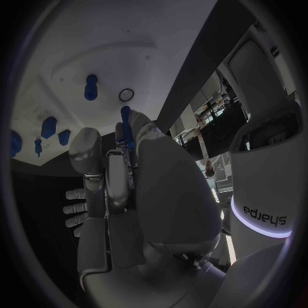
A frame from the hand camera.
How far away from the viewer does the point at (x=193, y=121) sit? 144.1 centimetres
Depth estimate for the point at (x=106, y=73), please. 7.0 centimetres
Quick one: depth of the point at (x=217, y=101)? 65.2 centimetres
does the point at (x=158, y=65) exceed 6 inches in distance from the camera no
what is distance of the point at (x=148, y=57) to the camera 7.4 centimetres
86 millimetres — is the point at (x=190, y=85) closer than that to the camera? no
